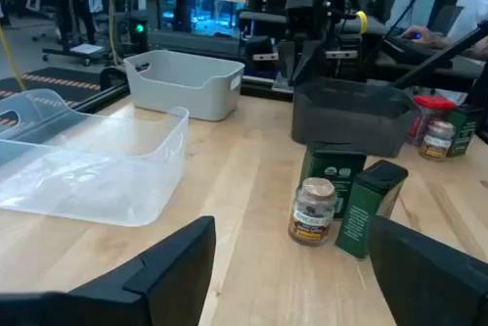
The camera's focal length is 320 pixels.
1. Would the tin @ 358,219 be on the left or right hand side of a person looking over the camera's shoulder?
right
2. Dragging the tin @ 358,219 to the right in the image: away from the centre or toward the centre?
away from the centre
